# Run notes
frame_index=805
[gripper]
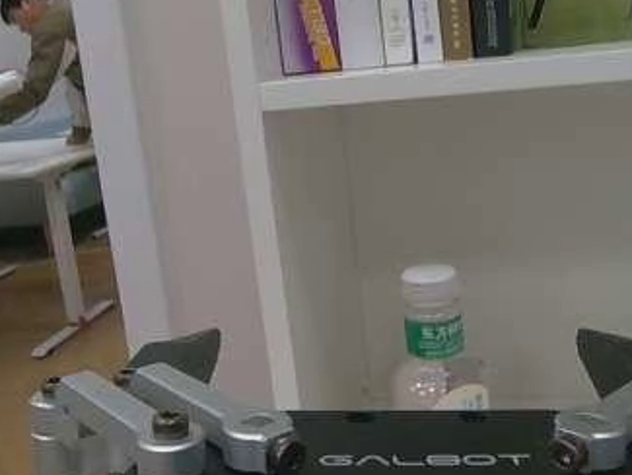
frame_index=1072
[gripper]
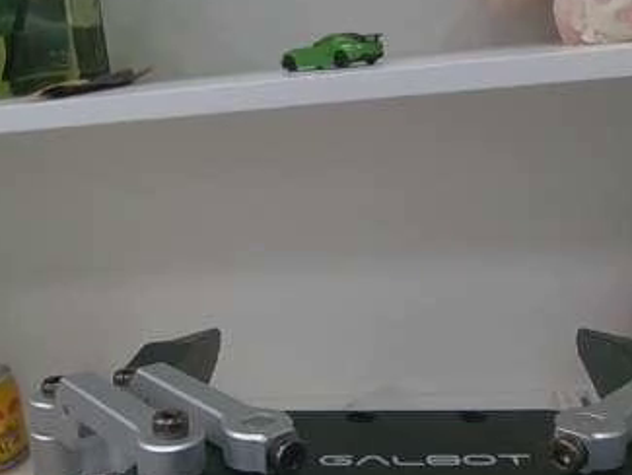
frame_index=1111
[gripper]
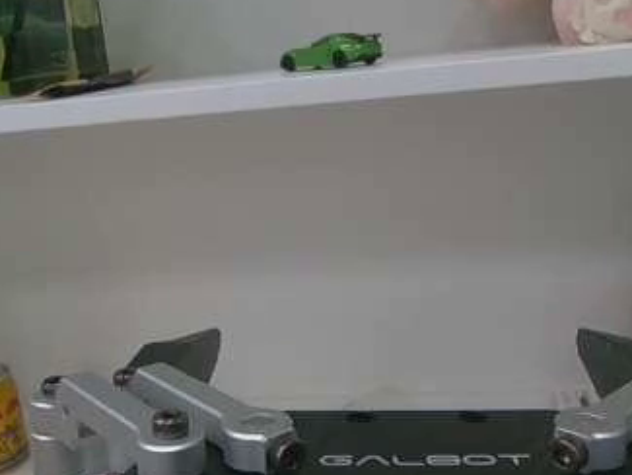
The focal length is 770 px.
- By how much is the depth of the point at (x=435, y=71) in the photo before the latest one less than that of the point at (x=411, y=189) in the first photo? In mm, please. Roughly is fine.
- 260 mm
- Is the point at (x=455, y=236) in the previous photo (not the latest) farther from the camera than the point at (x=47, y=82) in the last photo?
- yes
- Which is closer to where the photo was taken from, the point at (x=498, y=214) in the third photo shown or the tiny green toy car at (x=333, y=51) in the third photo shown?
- the tiny green toy car at (x=333, y=51) in the third photo shown
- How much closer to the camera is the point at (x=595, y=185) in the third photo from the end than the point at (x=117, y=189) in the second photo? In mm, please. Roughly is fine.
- 110 mm
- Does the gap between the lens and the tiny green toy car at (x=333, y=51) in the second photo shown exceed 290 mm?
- yes
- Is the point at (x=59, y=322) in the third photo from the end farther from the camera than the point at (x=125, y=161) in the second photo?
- yes
